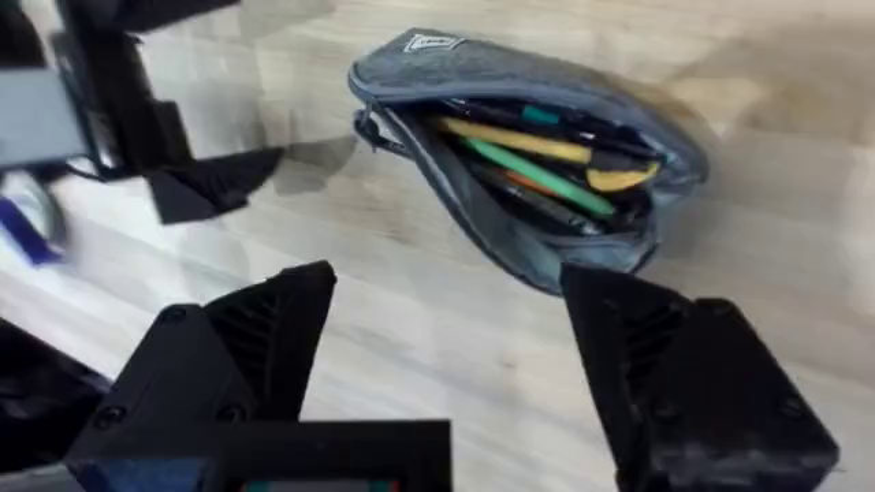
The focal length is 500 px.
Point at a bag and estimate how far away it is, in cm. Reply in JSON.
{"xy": [451, 75], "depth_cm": 28.2}
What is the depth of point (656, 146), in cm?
27.9
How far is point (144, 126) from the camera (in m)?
0.364
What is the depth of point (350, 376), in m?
0.483
